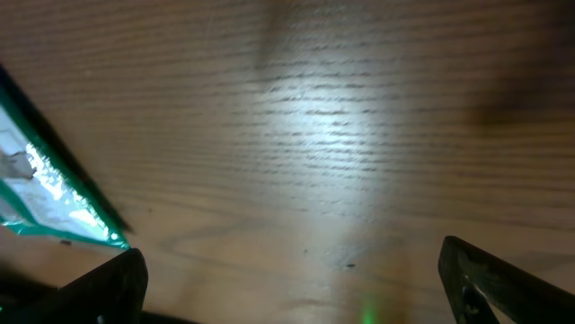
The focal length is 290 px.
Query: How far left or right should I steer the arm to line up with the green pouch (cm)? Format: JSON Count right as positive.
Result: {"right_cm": -16}
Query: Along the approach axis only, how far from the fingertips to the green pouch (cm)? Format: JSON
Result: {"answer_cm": 10}
